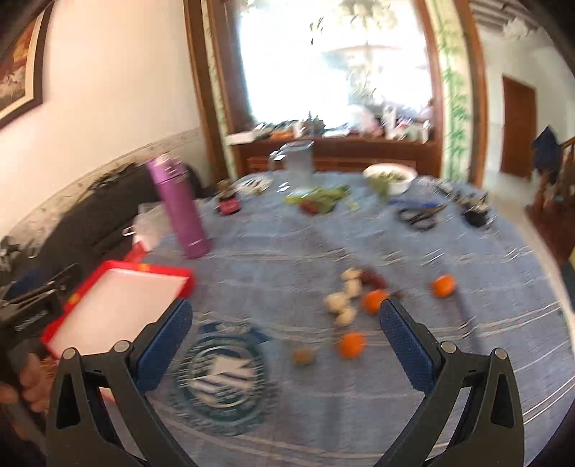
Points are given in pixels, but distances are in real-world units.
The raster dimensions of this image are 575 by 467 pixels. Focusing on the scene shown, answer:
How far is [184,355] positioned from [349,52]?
146.8 cm

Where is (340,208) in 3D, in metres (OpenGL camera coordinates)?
(0.136, 0.069, -0.524)

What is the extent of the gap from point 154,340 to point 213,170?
5.625 feet

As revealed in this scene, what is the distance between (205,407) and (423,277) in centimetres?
35.5

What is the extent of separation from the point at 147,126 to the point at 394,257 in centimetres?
166.0

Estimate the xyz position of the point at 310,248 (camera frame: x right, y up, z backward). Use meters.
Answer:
(0.047, -0.020, -0.407)

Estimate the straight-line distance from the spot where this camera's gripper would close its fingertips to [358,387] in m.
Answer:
0.16

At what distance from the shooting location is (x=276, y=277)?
357 mm

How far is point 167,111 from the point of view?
4.283 ft

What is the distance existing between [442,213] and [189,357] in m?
0.60

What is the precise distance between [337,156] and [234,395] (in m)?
1.07

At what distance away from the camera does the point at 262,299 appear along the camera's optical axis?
321 mm

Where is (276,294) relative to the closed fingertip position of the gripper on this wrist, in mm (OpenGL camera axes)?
(-14, -49, -198)

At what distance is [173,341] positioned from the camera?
8.2 centimetres

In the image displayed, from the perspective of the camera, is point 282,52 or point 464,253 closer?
point 464,253

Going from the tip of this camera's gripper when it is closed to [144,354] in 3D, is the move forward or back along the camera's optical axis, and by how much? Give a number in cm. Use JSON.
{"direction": "back", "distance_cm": 7.0}

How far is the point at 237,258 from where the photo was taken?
0.41m

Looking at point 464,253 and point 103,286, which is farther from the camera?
point 103,286

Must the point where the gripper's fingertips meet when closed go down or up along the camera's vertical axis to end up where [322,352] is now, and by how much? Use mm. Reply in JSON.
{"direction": "down", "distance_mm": 100}

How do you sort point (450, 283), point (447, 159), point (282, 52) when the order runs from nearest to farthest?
1. point (450, 283)
2. point (447, 159)
3. point (282, 52)

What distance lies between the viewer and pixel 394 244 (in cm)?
37.3

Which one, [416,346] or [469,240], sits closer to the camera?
[416,346]

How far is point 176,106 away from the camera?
1.36 m

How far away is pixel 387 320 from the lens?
3.78 inches

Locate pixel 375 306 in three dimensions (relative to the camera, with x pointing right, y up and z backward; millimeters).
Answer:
(116, -89, -259)

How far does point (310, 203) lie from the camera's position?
0.52 m

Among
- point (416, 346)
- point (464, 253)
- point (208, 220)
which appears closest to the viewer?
point (416, 346)
